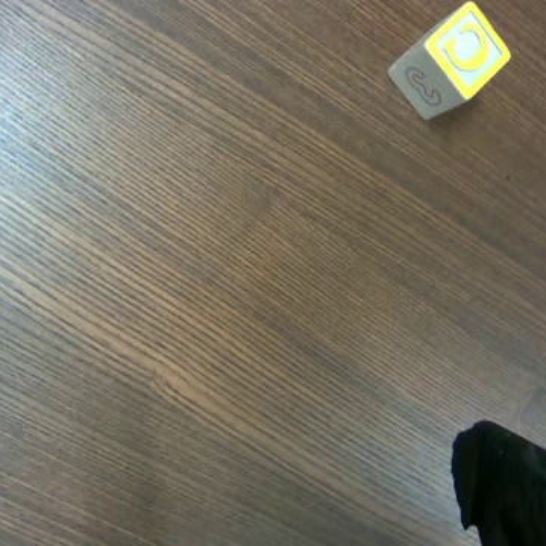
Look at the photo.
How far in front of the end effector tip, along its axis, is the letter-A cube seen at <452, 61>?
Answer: 14.5 cm
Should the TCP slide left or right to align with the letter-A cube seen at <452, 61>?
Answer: right
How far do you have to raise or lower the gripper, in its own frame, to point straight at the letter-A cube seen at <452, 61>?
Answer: up: 6.3 cm
